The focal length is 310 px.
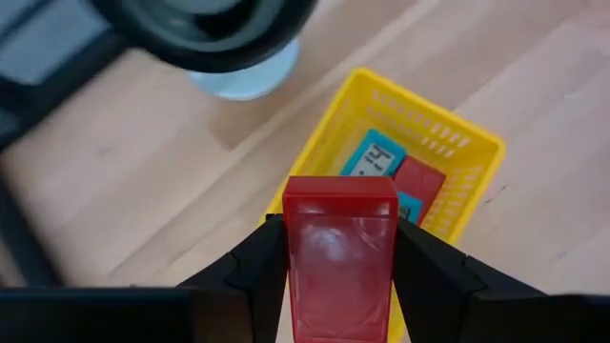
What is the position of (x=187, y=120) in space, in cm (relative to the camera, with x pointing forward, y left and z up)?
(27.9, 10.9, 4.9)

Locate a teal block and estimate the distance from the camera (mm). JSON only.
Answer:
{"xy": [374, 154], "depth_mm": 233}

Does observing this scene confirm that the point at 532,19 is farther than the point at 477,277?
Yes

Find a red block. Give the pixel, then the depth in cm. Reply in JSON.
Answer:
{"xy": [340, 256], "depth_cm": 9.7}

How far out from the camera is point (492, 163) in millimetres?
194

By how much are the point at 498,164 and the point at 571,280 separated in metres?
0.126

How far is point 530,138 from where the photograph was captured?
0.248 m

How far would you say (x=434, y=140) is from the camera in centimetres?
22.4

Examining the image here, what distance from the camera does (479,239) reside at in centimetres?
24.4

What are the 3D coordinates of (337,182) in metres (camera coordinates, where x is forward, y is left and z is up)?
(0.102, -0.010, -0.003)

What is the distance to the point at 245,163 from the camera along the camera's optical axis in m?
0.269

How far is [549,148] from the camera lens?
246 mm

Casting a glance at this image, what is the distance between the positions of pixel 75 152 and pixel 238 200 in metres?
0.164

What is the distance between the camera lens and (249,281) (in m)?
0.061

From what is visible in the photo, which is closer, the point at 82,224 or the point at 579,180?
the point at 579,180

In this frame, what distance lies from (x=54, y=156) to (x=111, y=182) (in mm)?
65

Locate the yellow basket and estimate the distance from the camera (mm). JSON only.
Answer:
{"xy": [417, 136], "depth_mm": 232}

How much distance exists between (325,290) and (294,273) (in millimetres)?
12

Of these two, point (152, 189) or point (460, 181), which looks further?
point (152, 189)

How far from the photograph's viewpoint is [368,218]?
92mm
